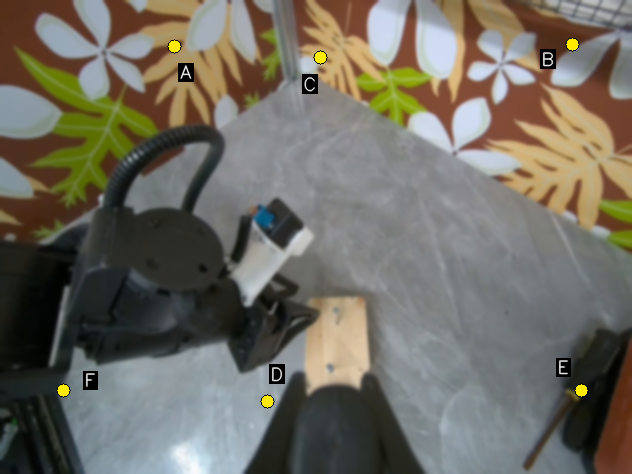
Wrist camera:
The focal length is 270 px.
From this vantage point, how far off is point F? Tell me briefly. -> The camera sees point F at a depth of 37.9 cm.
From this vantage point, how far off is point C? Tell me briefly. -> Point C has a depth from the camera of 64.5 cm.
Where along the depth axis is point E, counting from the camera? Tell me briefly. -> From the viewpoint of this photo, point E is 29.4 cm away.
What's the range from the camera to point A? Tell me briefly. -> Seen from the camera, point A lies at a depth of 52.3 cm.
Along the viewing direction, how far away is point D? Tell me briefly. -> The distance from the camera to point D is 34.3 cm.
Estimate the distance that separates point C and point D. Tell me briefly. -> distance from point C to point D is roughly 67.7 cm
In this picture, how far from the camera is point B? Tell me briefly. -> From the viewpoint of this photo, point B is 31.6 cm away.
